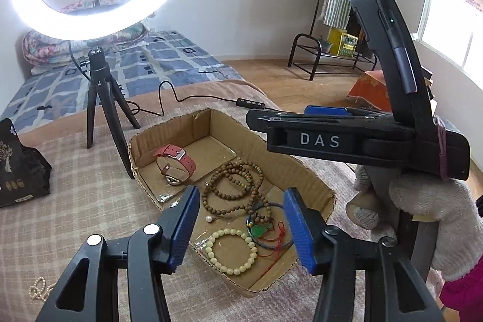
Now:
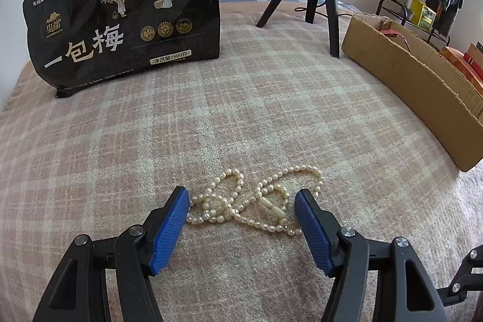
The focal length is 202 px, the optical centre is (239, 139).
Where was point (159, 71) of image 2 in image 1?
[21, 207]
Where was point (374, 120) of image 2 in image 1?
hidden
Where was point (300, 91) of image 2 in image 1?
[76, 230]
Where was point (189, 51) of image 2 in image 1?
[30, 195]
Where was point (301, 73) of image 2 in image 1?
[84, 211]
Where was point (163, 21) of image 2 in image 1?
[11, 180]
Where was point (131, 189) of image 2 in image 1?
[15, 279]
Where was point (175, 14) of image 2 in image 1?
[14, 176]
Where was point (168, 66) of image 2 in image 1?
[25, 203]
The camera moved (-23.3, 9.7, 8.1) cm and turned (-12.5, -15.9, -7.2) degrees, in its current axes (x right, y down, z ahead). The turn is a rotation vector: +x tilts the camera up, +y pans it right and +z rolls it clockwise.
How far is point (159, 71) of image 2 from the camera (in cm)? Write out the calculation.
Match in image 1: (21, 207)
Lens distortion: too large to triangulate
Estimated depth ≈ 20.0 cm
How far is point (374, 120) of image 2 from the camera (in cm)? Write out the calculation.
Match in image 1: hidden, so can't triangulate
Estimated depth ≈ 16.7 cm
